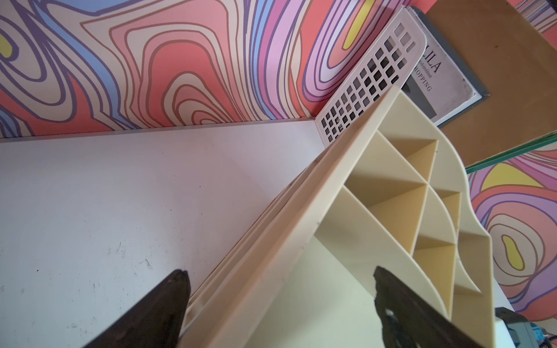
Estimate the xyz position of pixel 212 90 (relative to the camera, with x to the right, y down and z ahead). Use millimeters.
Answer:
(-122, -140, 358)

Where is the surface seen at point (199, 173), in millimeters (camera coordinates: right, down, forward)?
(-145, 4, 356)

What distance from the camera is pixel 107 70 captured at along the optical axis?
264mm

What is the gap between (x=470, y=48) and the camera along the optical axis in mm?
279

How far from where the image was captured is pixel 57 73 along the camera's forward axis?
9.60 inches

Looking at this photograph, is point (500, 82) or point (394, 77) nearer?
point (500, 82)

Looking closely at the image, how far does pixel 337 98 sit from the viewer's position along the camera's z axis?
45.0cm

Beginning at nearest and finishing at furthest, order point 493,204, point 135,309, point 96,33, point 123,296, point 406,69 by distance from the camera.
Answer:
1. point 135,309
2. point 96,33
3. point 123,296
4. point 406,69
5. point 493,204

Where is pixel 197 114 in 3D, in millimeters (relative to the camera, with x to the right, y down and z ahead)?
(-163, -107, 389)

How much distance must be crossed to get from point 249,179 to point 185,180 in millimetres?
116

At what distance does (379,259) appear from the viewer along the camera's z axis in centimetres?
12.5

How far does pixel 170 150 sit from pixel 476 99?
482 millimetres

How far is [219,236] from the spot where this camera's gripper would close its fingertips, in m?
0.257

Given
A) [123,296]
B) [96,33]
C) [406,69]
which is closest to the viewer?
[96,33]

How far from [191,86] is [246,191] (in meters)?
0.199

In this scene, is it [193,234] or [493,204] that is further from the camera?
[493,204]

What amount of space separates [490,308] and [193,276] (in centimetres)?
32.7

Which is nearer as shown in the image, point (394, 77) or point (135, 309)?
point (135, 309)

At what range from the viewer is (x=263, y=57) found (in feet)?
1.131

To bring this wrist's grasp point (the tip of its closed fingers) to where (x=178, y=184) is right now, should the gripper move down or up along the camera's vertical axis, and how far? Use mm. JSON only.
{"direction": "up", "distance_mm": 30}

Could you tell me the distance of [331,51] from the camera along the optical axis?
1.285ft

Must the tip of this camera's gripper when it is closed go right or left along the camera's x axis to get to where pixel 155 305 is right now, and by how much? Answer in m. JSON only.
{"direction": "left", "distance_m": 0.046}

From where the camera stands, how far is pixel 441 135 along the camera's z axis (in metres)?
0.158

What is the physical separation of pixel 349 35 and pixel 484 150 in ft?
0.940

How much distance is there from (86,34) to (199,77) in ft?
0.446

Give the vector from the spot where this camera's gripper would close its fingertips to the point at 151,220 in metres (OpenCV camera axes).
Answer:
(-0.196, 0.020, 0.203)

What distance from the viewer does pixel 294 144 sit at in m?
0.475
